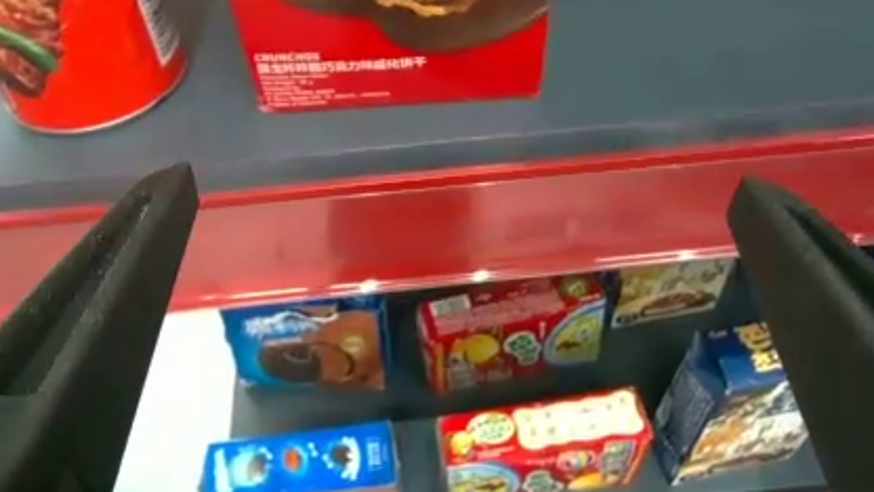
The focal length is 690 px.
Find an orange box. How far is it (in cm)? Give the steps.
Position in the image: (540, 448)
Edges: (445, 464), (653, 431)
Apparent size = √((653 − 445)² + (464 − 431)²) = 211 px
Real size ≈ 14.3 cm
Distance = focal length × real size ÷ apparent size = 690 × 14.3 ÷ 211 = 46.8 cm
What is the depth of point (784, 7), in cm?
25.4
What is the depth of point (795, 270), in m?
0.104
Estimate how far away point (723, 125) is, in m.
0.216
